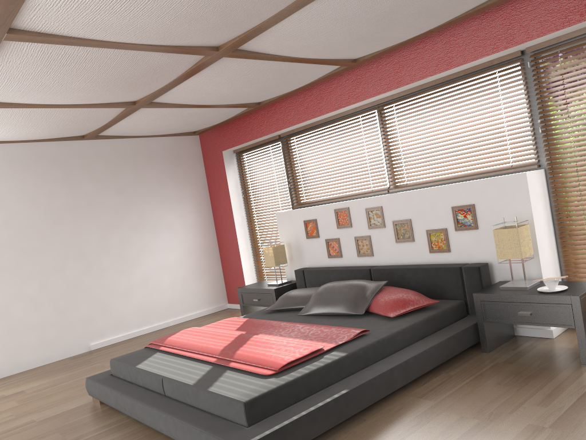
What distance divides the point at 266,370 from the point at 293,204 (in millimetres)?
3269

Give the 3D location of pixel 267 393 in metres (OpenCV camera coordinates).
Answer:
(-0.13, 0.90, 2.64)

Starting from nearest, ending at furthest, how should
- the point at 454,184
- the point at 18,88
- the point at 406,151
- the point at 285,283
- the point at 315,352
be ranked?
the point at 315,352 → the point at 18,88 → the point at 454,184 → the point at 406,151 → the point at 285,283

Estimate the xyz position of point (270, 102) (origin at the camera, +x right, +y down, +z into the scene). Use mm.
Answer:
(-239, -1241, 5357)

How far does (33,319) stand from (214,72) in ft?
11.4

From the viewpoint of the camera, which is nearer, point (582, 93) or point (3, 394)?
point (582, 93)

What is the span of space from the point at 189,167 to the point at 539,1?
4646mm

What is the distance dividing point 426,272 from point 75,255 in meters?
3.94

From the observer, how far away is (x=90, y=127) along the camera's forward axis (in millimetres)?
5054

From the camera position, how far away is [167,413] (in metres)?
2.91

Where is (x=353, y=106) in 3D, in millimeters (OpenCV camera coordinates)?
(591, -1107, 4969)

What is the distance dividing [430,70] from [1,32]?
3073mm

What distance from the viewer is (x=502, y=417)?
259 centimetres

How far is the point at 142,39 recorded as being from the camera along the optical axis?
9.80 feet

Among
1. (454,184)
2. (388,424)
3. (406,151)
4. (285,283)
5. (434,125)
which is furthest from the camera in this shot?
(285,283)

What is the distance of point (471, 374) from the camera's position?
3208 millimetres

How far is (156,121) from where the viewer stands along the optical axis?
524 centimetres

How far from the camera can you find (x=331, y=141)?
17.6 ft

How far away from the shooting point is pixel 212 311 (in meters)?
6.86

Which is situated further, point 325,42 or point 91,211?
point 91,211

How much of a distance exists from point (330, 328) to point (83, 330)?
3.51m

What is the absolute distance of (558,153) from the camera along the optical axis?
3.69 meters

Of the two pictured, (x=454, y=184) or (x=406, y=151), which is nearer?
(x=454, y=184)
